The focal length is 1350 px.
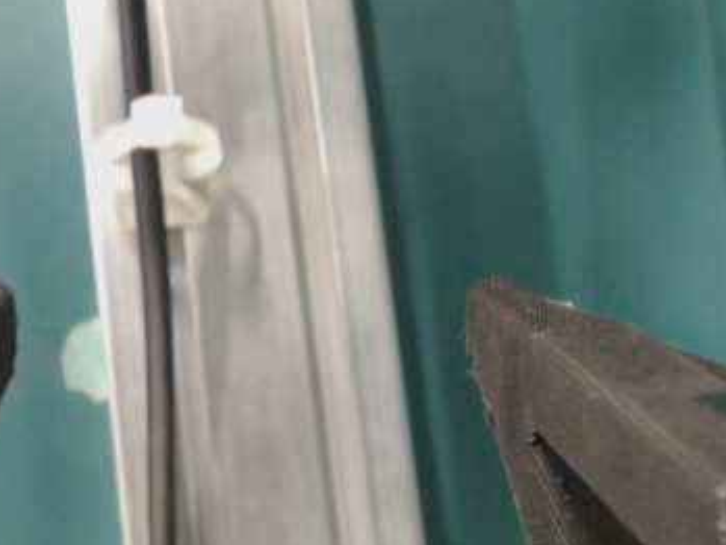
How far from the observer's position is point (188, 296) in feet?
0.906

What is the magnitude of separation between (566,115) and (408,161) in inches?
1.54

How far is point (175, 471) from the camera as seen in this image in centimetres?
25.6

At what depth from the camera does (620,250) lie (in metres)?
0.315

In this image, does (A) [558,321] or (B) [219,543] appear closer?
(A) [558,321]

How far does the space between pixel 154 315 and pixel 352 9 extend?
8.5cm

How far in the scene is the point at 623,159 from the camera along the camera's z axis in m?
0.319

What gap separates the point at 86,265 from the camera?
0.297 m

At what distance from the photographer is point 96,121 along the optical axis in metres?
0.279

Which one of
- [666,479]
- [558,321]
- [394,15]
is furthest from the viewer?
[394,15]

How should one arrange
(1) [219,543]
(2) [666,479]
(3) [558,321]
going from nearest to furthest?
(2) [666,479] → (3) [558,321] → (1) [219,543]

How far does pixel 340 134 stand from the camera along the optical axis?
0.284m

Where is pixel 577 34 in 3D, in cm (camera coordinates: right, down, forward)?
(5.0, -5.6, 32.2)

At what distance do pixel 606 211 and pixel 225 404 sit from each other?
4.03 inches

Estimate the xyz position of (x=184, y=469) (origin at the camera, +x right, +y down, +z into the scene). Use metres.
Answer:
(-0.036, 0.040, 0.271)

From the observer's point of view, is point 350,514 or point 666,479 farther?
point 350,514

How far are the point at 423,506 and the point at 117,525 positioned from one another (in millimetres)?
67

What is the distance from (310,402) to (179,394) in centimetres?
2.7

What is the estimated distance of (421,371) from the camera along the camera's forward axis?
11.97 inches

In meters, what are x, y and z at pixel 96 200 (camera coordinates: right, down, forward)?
(-0.054, -0.015, 0.272)

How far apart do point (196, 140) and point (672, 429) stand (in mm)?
165

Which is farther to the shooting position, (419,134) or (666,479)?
(419,134)

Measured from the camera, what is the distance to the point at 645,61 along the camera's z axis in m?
0.323
